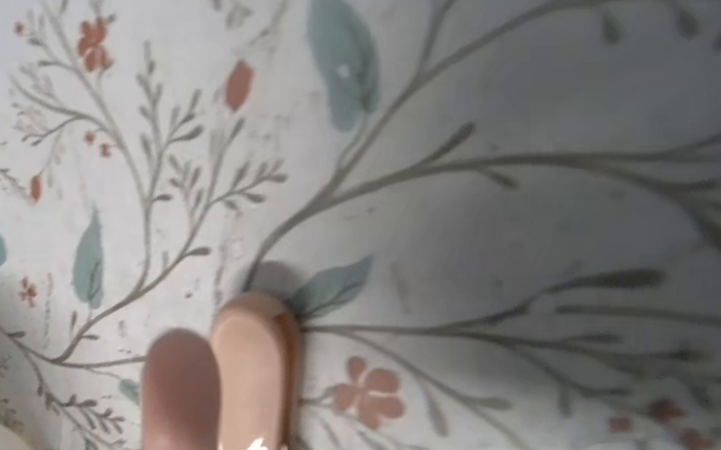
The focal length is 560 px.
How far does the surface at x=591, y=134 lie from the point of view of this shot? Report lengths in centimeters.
I'd say 10.2 centimeters.
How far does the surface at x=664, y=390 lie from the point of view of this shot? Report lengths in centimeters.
I'd say 10.3 centimeters.
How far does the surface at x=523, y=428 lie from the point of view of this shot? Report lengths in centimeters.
I'd say 11.3 centimeters.
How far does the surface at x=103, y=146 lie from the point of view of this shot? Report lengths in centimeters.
I'd say 14.5 centimeters.
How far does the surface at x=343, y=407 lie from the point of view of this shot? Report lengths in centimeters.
I'd say 12.7 centimeters.
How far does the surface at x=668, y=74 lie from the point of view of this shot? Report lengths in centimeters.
I'd say 9.7 centimeters.
